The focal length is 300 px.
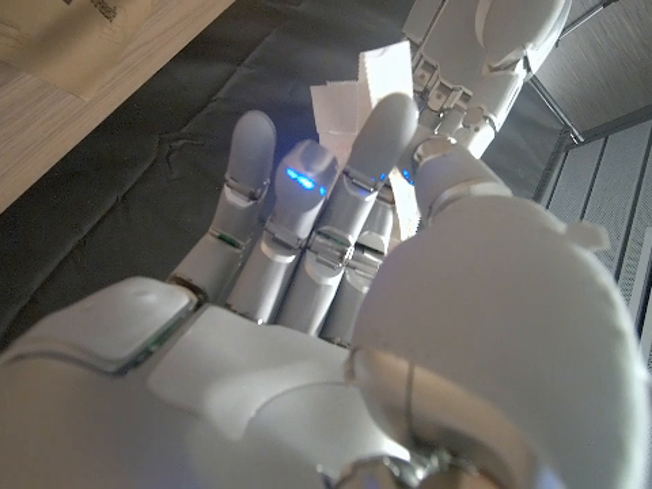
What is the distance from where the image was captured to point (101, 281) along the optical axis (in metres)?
0.439

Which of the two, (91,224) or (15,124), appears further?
(91,224)

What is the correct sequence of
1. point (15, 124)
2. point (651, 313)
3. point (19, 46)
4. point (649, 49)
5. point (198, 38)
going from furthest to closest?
1. point (649, 49)
2. point (651, 313)
3. point (198, 38)
4. point (15, 124)
5. point (19, 46)

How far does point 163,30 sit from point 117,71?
0.092 m

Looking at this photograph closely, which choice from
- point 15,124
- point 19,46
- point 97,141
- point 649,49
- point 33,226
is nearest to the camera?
point 19,46

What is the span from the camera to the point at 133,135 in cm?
49.7

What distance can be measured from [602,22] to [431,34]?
1914 millimetres

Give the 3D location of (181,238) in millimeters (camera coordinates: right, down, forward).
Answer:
(-241, -9, 494)

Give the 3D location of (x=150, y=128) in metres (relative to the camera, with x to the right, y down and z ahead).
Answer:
(-0.300, -0.182, 0.510)

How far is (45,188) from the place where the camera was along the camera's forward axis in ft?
1.416

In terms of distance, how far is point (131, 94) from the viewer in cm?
47.5

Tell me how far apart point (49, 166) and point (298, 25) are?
1.709ft

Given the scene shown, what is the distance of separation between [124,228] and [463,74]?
0.487 m

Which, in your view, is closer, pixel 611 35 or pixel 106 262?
pixel 106 262

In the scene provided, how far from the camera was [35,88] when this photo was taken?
0.320m

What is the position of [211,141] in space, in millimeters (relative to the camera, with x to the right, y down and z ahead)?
(-209, -171, 547)

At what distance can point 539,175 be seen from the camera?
0.860 metres

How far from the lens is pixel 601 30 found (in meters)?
1.507

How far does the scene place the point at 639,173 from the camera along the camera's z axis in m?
1.503

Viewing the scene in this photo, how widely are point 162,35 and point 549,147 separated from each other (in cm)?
99.3

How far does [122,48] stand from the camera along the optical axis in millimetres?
285

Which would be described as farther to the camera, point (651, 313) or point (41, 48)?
point (651, 313)

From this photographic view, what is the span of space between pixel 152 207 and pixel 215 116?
0.640 ft
